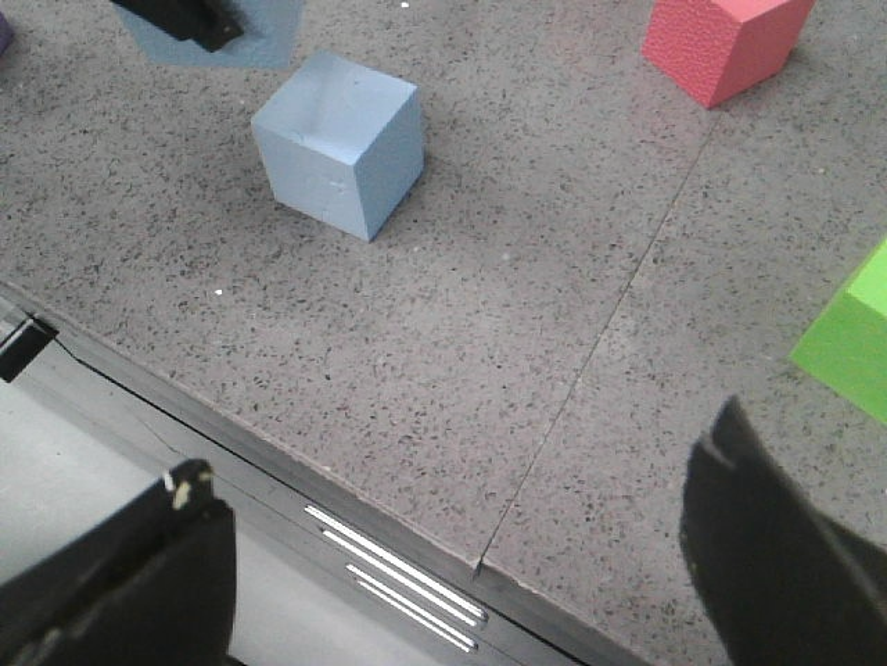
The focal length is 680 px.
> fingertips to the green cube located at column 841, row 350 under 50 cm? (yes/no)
yes
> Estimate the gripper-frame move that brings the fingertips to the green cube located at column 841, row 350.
right 16.7 cm; down 4.6 cm; forward 17.4 cm
